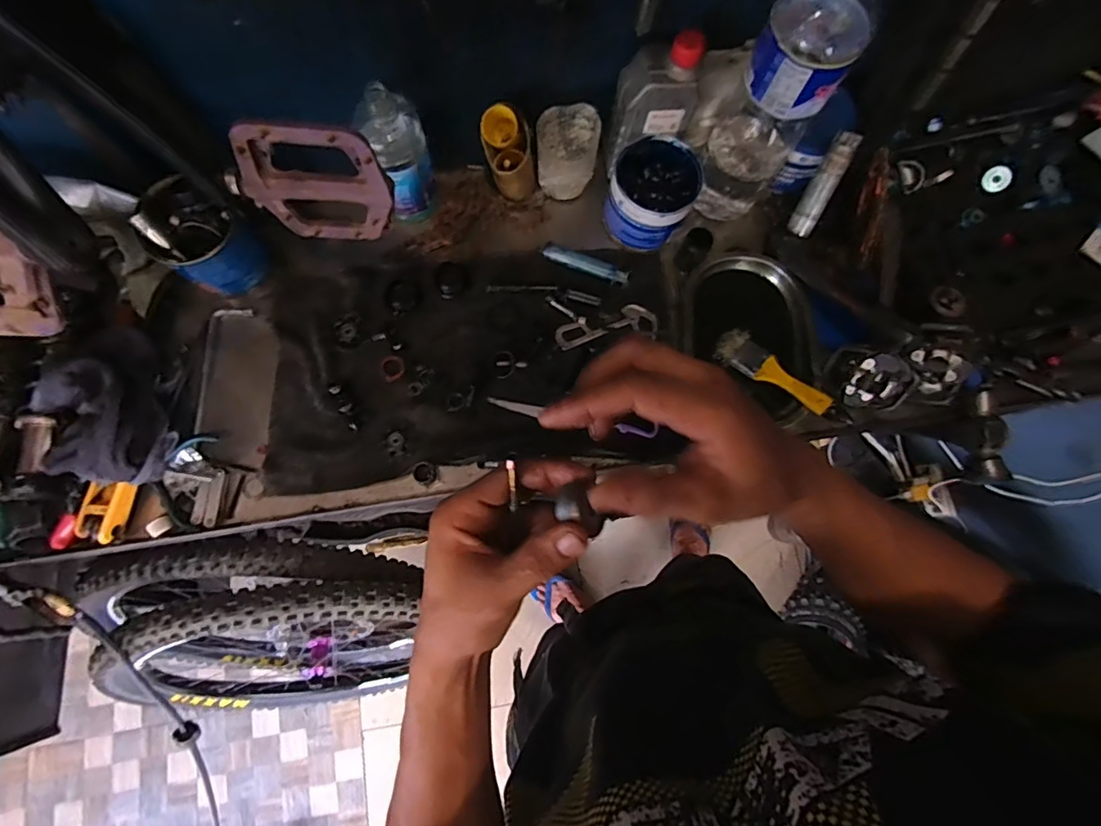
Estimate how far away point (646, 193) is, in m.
0.578
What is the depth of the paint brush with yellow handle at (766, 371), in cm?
60.1
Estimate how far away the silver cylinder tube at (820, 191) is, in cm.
59.7
